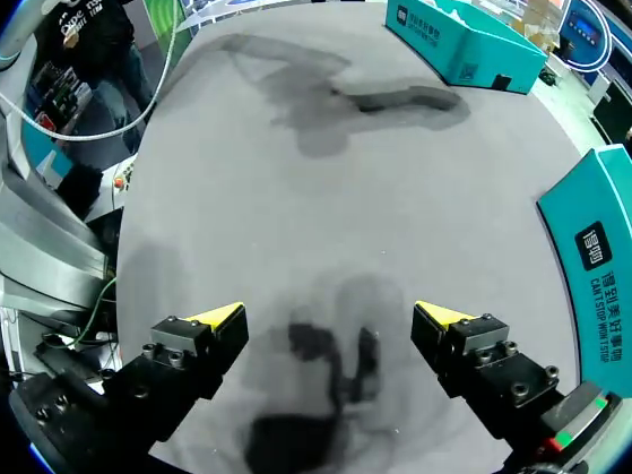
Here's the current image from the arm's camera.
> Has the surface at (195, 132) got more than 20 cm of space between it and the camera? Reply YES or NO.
YES
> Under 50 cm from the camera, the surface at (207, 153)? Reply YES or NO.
YES
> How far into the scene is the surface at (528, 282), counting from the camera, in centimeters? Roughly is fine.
21
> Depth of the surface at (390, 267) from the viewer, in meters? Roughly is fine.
0.24
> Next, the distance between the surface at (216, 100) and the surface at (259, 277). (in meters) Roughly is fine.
0.34
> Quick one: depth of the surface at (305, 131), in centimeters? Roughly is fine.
32
